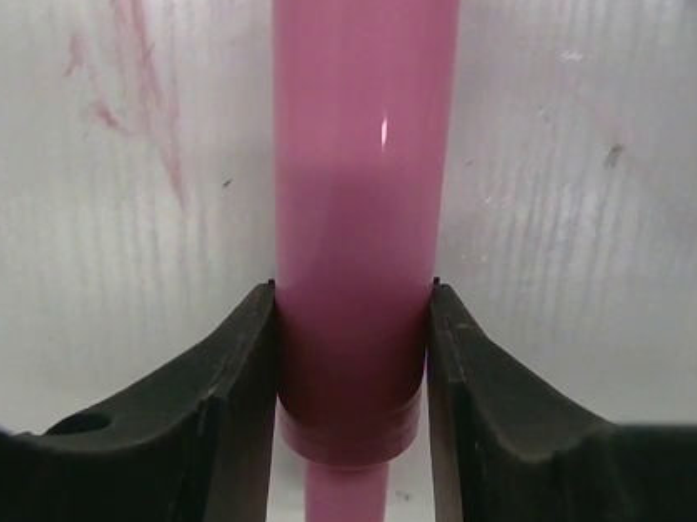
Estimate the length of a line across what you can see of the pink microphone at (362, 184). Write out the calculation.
Physical size ≈ 3.1 cm
Edges: (277, 184), (441, 184)
Size in pixels = 441 − 277 = 164 px
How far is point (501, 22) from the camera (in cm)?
13.9
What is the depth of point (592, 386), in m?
0.168
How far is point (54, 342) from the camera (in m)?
0.156
